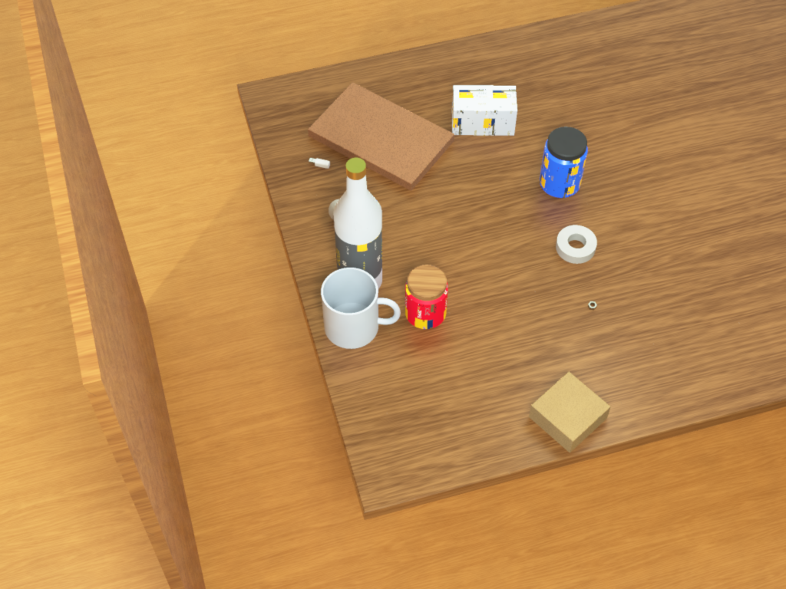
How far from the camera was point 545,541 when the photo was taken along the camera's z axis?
100.46 inches

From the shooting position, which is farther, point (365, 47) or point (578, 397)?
point (365, 47)

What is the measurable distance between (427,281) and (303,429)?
839 mm

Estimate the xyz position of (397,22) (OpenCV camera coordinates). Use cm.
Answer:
(1.2, -75.4, 339.2)

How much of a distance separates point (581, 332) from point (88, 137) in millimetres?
940

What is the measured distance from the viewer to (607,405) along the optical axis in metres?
1.90

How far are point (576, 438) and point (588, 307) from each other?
0.888 ft

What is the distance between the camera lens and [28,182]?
121.20 inches

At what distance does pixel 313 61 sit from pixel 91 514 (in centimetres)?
138.0

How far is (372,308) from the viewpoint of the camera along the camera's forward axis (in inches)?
76.41

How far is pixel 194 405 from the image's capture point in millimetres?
2728

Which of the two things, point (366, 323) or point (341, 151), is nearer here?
point (366, 323)

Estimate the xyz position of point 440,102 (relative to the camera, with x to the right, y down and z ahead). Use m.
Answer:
(0.089, -0.362, 2.306)

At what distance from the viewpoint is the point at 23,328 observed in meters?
2.84

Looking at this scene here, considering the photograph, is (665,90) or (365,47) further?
(365,47)

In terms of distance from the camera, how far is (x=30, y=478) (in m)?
2.63

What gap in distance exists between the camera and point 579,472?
2.64 m

